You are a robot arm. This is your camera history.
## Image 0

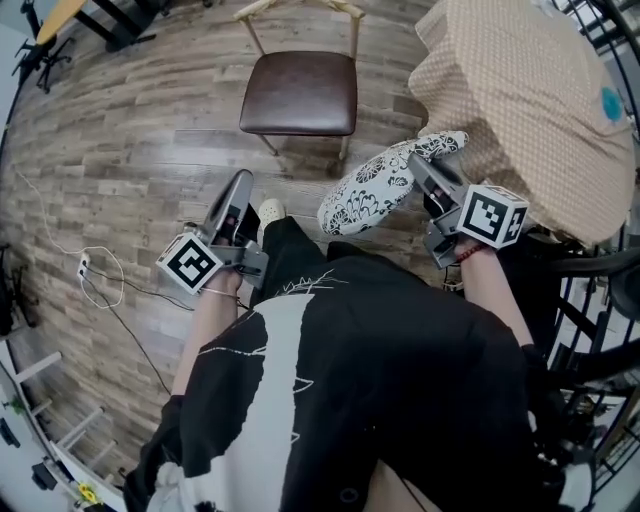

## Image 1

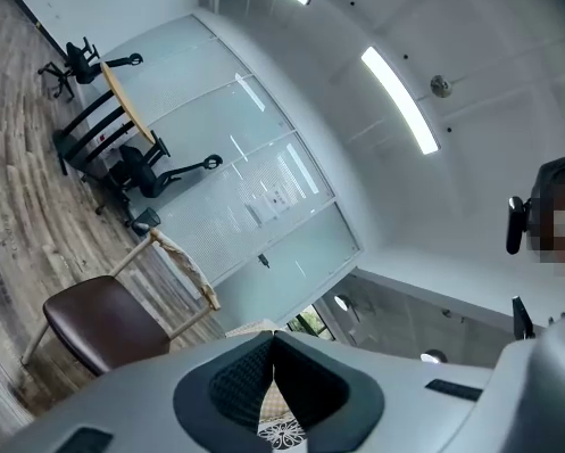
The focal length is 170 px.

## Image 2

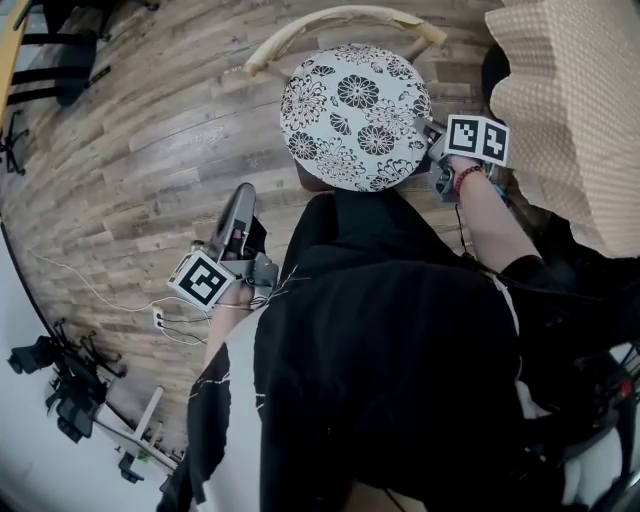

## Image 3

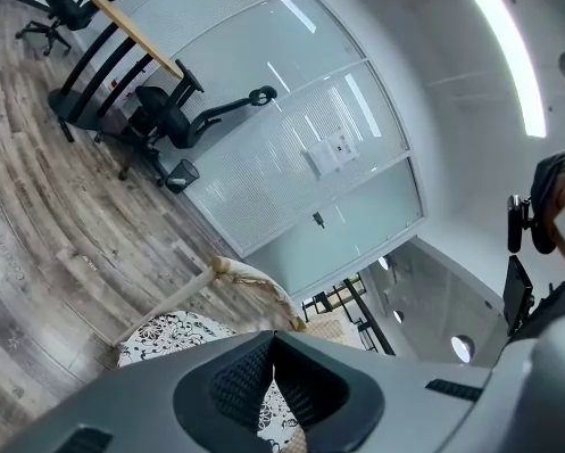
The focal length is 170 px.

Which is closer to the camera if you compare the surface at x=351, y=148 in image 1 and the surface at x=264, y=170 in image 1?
The surface at x=264, y=170 in image 1

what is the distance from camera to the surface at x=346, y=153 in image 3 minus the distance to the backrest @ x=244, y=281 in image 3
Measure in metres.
1.3 m

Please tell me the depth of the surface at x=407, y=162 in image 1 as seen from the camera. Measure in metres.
2.3 m

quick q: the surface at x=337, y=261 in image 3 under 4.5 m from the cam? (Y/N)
Y

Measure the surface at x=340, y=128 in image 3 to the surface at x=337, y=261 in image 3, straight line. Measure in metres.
1.5 m

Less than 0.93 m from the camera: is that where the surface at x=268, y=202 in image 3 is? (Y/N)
N

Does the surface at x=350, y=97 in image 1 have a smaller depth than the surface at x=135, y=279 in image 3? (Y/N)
N

